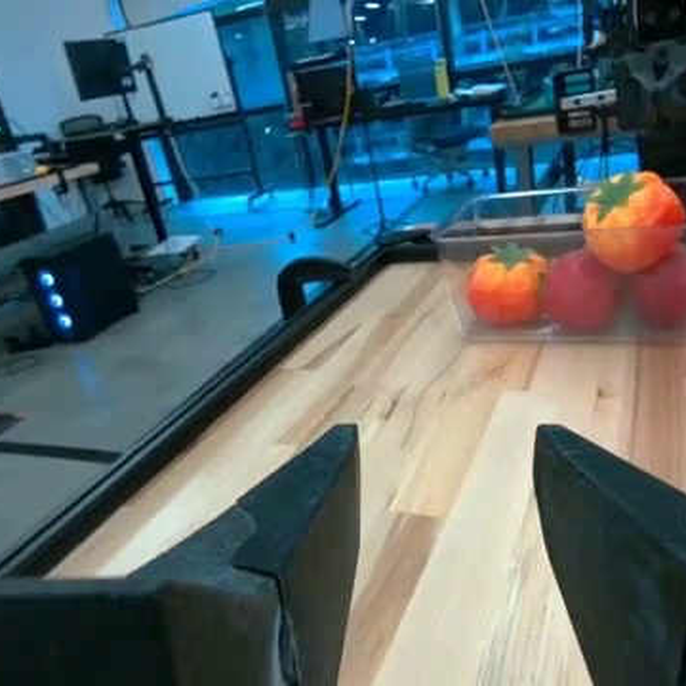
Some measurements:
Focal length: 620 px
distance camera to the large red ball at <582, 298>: 507 mm
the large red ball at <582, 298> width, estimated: 58 mm
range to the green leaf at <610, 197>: 477 mm
